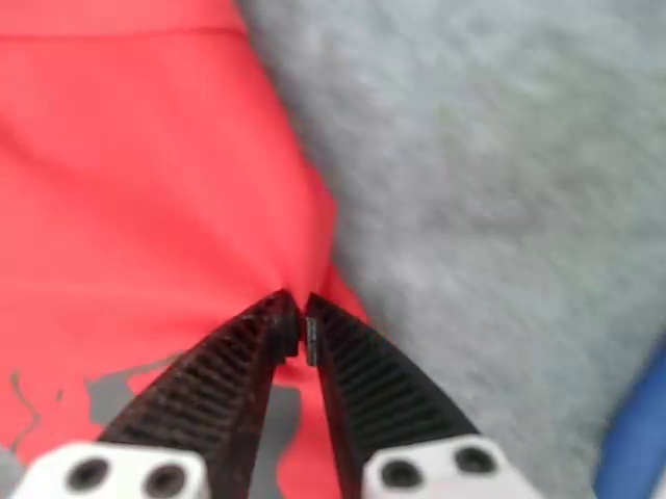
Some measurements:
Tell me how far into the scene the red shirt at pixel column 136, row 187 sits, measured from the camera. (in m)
Around 0.128 m.

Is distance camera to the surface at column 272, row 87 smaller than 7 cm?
Nope.

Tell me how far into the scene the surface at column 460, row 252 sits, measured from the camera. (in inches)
Around 5.6 in.

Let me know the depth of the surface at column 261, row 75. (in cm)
Around 11.3 cm.

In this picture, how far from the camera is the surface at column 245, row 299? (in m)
Around 0.141 m.

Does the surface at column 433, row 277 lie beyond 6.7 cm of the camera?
Yep.

